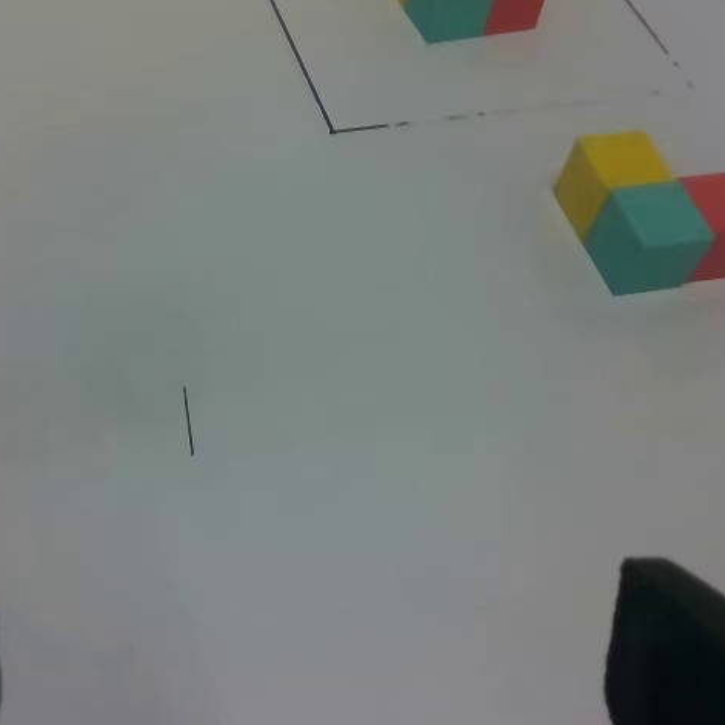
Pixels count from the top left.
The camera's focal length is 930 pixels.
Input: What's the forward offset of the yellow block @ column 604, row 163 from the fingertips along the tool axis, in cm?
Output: ~38.2 cm
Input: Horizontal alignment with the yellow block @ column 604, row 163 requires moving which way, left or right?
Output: right
